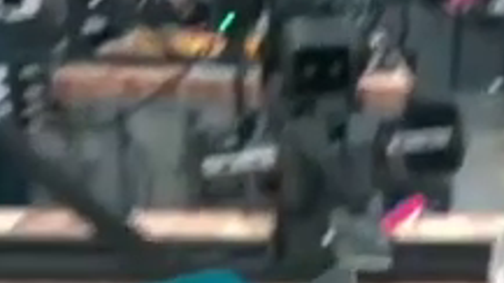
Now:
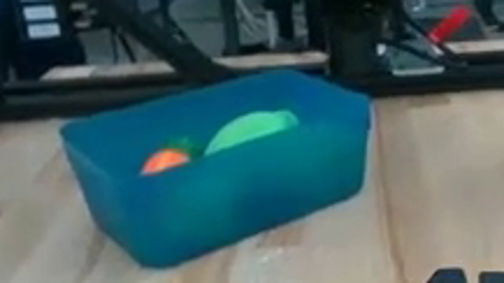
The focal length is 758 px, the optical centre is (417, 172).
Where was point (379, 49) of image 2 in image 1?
[325, 240]
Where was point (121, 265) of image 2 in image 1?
out of view
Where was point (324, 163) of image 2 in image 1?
out of view
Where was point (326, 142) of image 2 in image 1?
out of view
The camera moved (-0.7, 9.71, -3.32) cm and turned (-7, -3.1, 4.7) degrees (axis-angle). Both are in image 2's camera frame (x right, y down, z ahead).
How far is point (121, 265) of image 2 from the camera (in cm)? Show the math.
Match in image 1: out of view, so can't triangulate
Estimated depth: about 46.5 cm
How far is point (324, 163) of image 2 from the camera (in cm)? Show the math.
Match in image 1: out of view, so can't triangulate
Estimated depth: about 51.1 cm
